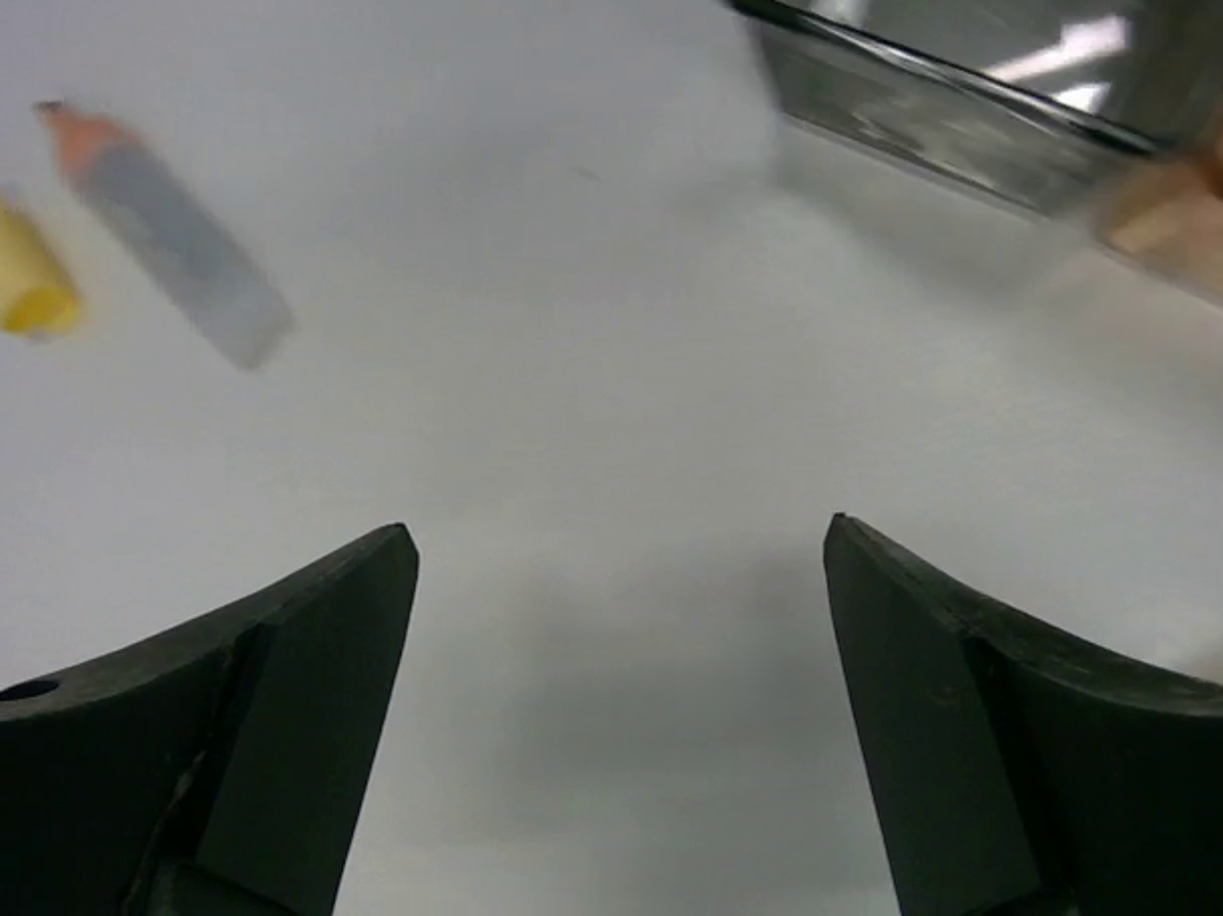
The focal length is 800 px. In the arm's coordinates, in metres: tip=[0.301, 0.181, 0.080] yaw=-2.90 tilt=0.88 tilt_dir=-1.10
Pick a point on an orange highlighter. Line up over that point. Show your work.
Orange highlighter: at (181, 244)
Spot straight below the gripper: (687, 508)
Gap right in the picture: about -0.153 m
Gap up in the picture: about 0.078 m
Picture right, in the arm's axes = (cos(yaw), sin(yaw)) = (cos(-2.90), sin(-2.90)) = (-0.971, -0.239)
Picture up, in the arm's axes = (-sin(yaw), cos(yaw)) = (0.239, -0.971)
Move = gap right * picture right + gap up * picture up = -0.153 * (-0.971, -0.239) + 0.078 * (0.239, -0.971) = (0.167, -0.039) m
New position = tip + move = (0.301, 0.181) + (0.167, -0.039) = (0.468, 0.142) m
Distance to move = sqrt(0.167^2 + (-0.039)^2) = 0.171 m
Lined up to begin with (within 0.02 m)? 0.171 >= 0.02, so no
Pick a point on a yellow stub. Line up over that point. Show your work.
Yellow stub: at (37, 294)
Spot straight below the gripper: (687, 508)
Gap right in the picture: about -0.199 m
Gap up in the picture: about 0.063 m
Picture right, in the arm's axes = (cos(yaw), sin(yaw)) = (cos(-2.90), sin(-2.90)) = (-0.971, -0.239)
Picture up, in the arm's axes = (-sin(yaw), cos(yaw)) = (0.239, -0.971)
Move = gap right * picture right + gap up * picture up = -0.199 * (-0.971, -0.239) + 0.063 * (0.239, -0.971) = (0.208, -0.014) m
New position = tip + move = (0.301, 0.181) + (0.208, -0.014) = (0.509, 0.167) m
Distance to move = sqrt(0.208^2 + (-0.014)^2) = 0.208 m
Lined up to begin with (within 0.02 m)? 0.208 >= 0.02, so no
